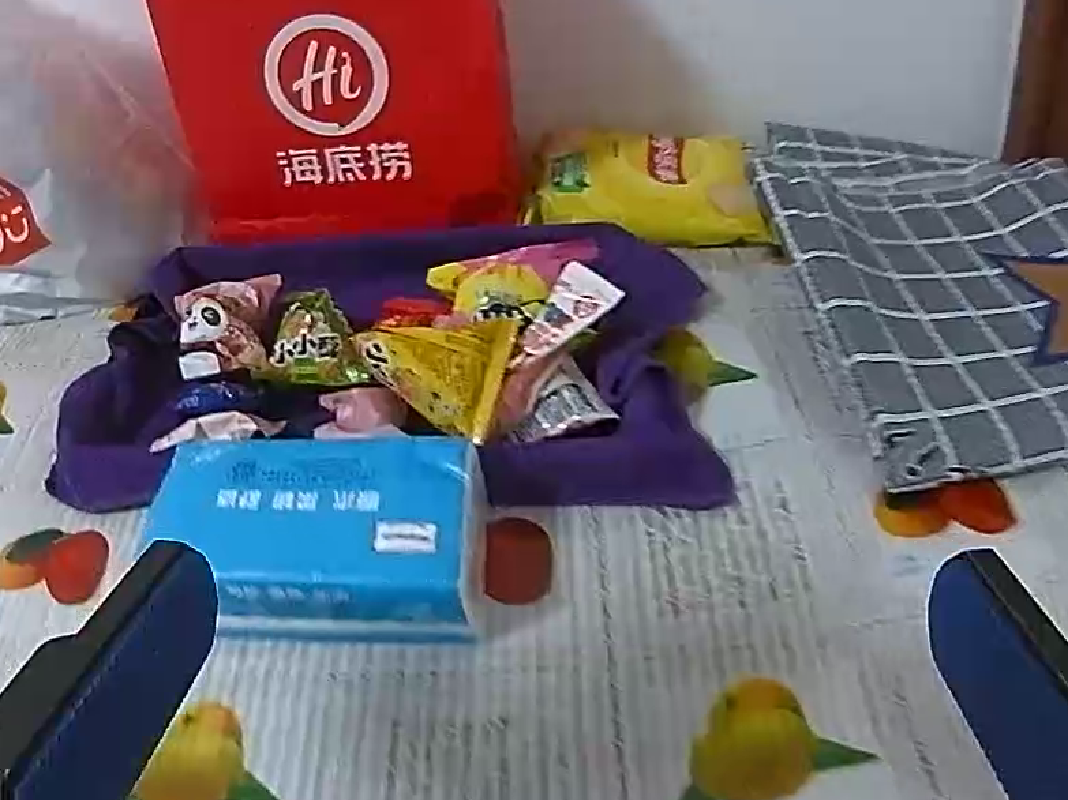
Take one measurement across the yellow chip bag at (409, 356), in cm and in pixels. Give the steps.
Physical span ≈ 7.9 cm
Endpoints: (353, 340), (500, 382)
Span in pixels = √((500 - 353)² + (382 - 340)²) = 153 px
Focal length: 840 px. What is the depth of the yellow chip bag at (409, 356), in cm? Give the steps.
Depth = focal length × physical span / span in pixels = 840 × 7.9 / 153 = 43.4 cm
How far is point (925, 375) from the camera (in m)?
0.446
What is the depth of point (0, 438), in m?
0.474
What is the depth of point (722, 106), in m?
0.680
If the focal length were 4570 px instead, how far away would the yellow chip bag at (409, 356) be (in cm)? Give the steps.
Depth = focal length × physical span / span in pixels = 4570 × 7.9 / 153 = 236.0 cm
